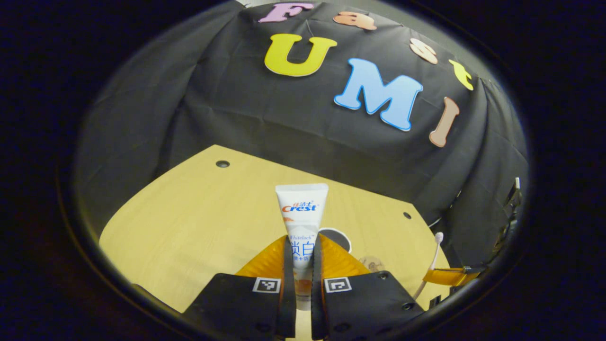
distance from camera to the spot at pixel x=384, y=82: 19.7 in
the spot at pixel x=296, y=164 z distance from camera: 28.8 in
the spot at pixel x=258, y=96 camera depth: 22.9 in
measured depth of the spot at pixel x=215, y=107: 23.9 in
